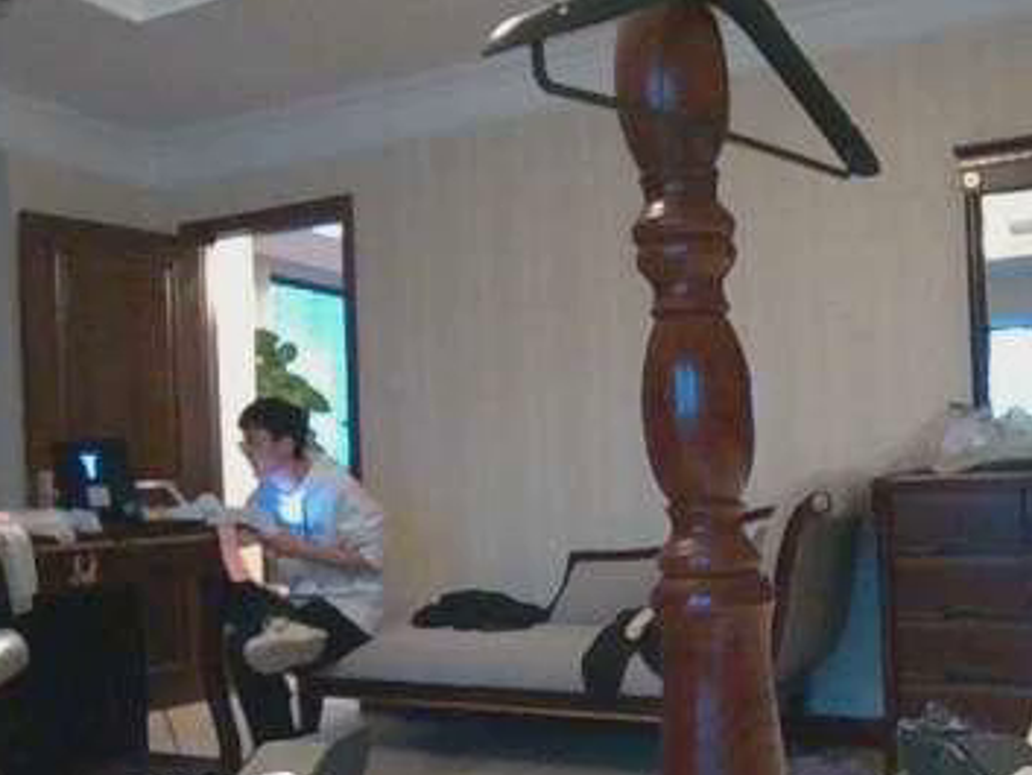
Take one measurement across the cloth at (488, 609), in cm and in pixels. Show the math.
Actual span ≈ 47.5 cm
Edges: (419, 609), (545, 609)
Apparent span = 545 - 419 = 126 px
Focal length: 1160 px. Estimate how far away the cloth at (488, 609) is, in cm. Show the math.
Distance = focal length × actual span / apparent span = 1160 × 47.5 / 126 = 437.3 cm
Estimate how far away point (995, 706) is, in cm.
316.5
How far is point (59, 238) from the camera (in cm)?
452.4
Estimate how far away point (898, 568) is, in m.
3.272
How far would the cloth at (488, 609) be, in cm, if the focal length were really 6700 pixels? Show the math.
Distance = focal length × actual span / apparent span = 6700 × 47.5 / 126 = 2525.8 cm
